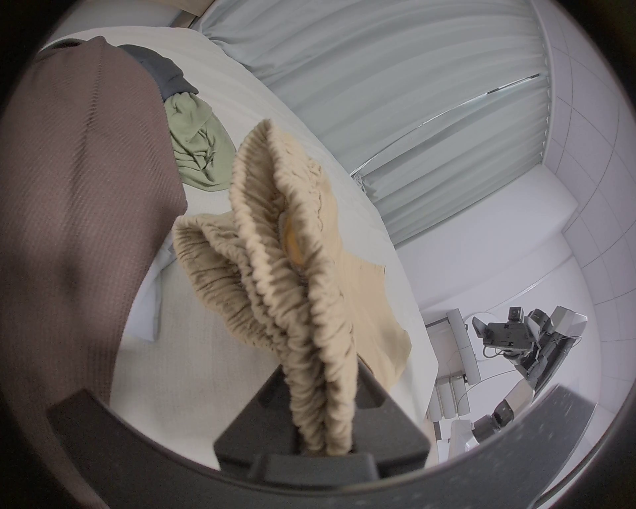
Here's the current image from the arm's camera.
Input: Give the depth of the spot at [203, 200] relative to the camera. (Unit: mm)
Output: About 150 mm.
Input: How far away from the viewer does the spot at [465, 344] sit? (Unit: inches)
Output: About 62.3 in.
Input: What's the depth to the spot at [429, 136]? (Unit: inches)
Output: About 39.4 in.
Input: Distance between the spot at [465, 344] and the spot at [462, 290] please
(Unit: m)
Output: About 0.703 m.
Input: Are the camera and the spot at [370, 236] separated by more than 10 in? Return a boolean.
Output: True
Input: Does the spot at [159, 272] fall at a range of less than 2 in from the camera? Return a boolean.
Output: False
